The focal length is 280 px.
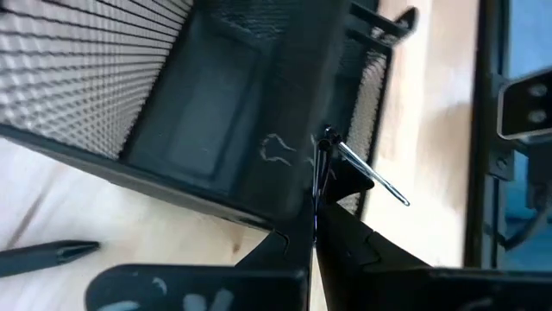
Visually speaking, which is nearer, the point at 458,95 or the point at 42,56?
the point at 42,56

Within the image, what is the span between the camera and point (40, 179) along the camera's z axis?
119 mm

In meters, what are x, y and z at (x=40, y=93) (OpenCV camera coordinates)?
(-0.106, -0.029, 0.123)

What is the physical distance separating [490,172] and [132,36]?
23.7cm

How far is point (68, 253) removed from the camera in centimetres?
11.2

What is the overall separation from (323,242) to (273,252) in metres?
0.025

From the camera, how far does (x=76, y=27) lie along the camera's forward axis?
0.135 meters

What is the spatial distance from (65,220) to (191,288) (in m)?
0.116

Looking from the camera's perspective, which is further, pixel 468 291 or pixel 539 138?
pixel 539 138

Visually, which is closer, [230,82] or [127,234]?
[127,234]

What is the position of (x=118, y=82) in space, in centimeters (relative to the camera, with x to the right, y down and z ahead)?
(-7.8, -3.7, 13.5)

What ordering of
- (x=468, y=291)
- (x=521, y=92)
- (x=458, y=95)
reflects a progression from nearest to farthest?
(x=468, y=291) → (x=521, y=92) → (x=458, y=95)

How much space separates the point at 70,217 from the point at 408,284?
13.5 cm

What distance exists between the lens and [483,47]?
224 mm

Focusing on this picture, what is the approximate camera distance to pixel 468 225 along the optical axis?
0.186 metres

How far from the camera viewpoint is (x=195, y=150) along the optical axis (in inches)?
5.47

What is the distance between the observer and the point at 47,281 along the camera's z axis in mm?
113

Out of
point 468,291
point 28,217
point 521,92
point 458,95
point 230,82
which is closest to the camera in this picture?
point 468,291

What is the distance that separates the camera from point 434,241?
175 millimetres

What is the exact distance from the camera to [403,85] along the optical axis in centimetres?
19.1

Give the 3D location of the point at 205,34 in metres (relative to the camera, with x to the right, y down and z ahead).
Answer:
(-0.040, -0.068, 0.153)

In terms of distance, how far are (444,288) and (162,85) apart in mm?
143

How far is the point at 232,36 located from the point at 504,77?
0.211 m
